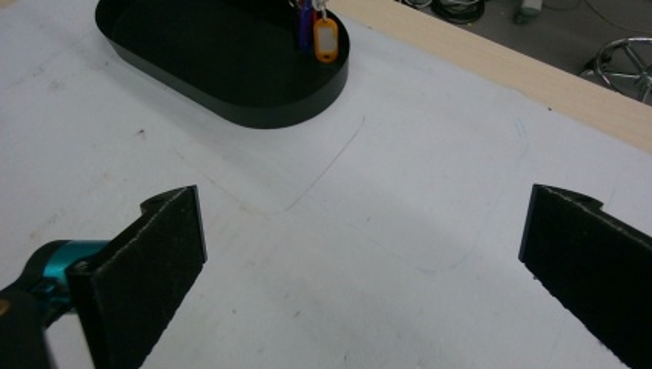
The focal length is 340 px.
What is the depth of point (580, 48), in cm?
125.9
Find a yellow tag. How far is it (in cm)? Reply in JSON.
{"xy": [326, 48], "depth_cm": 33.1}
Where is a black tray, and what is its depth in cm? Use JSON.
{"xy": [214, 46], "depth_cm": 36.4}
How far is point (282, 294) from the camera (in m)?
0.240
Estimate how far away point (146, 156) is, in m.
0.301
